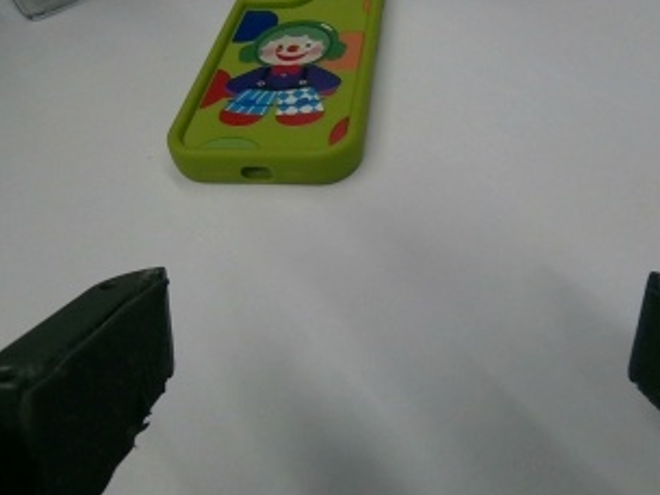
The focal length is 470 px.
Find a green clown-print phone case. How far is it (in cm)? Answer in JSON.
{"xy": [268, 127], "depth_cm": 18.1}
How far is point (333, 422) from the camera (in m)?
0.125
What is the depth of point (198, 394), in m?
0.134
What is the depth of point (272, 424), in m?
0.127
